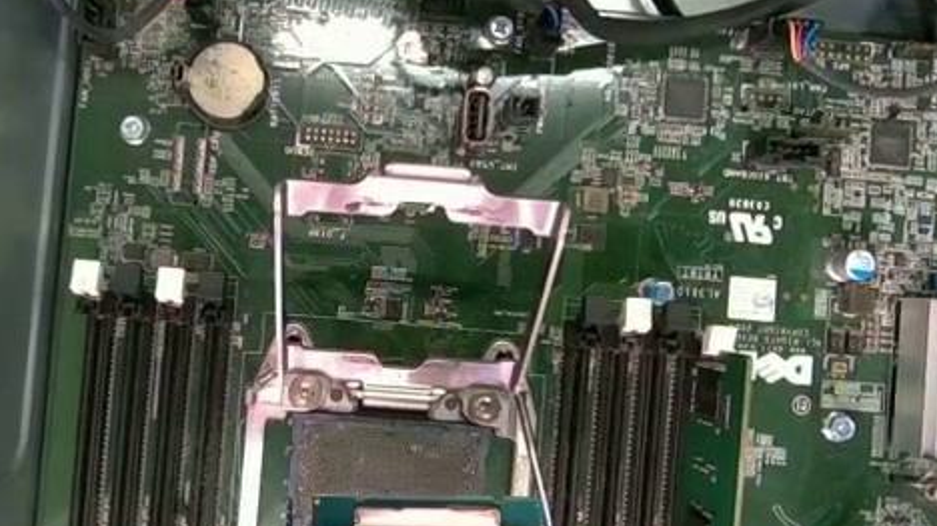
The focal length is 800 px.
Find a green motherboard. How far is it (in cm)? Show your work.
Location: (723, 185)
Endpoints: (55, 334), (895, 334)
Size in the image = 895 - 55 = 840 px
True size ≈ 22.4 cm
Distance from the camera = focal length · true size / size in the image = 800 · 22.4 / 840 = 21.3 cm
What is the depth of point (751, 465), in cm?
21.2
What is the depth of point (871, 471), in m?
0.213
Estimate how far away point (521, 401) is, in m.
0.204
